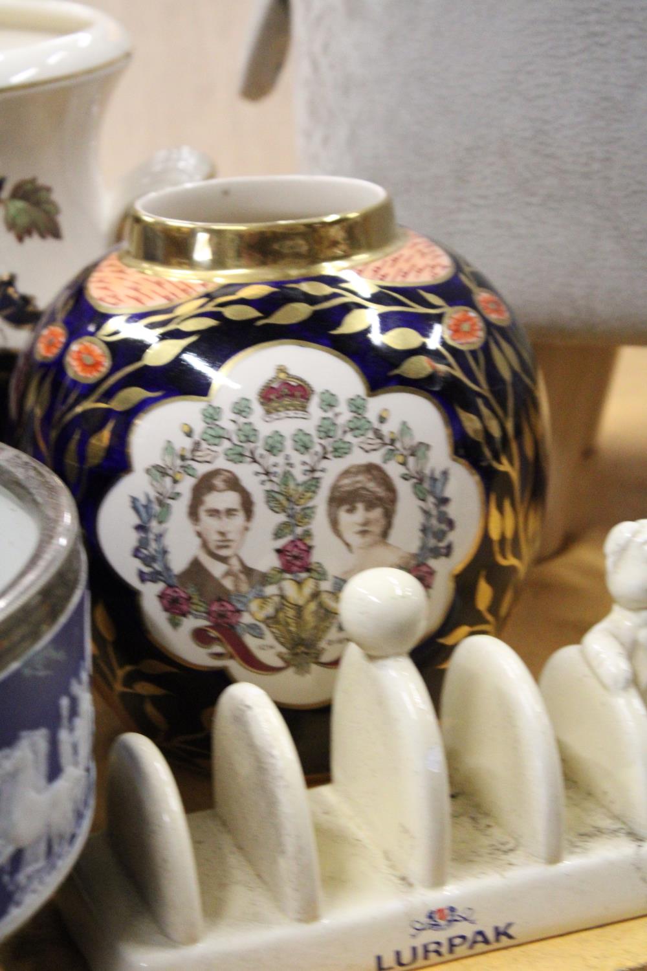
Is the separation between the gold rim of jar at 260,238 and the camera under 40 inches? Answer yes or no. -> Yes
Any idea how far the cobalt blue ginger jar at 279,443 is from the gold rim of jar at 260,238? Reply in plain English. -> The straight-line distance between the cobalt blue ginger jar at 279,443 and the gold rim of jar at 260,238 is 2.4 inches.
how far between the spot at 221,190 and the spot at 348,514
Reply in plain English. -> The segment joining the spot at 221,190 and the spot at 348,514 has a length of 4.9 inches.
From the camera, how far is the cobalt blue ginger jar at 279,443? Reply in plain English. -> The cobalt blue ginger jar at 279,443 sits 19.3 inches from the camera.
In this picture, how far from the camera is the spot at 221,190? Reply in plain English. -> Seen from the camera, the spot at 221,190 lies at a depth of 22.1 inches.
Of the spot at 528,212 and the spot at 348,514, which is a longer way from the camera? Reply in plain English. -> Looking at the spot at 528,212 and the spot at 348,514, the one further back is the spot at 528,212.
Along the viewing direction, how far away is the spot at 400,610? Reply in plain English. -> The spot at 400,610 appears at a camera distance of 18.3 inches.
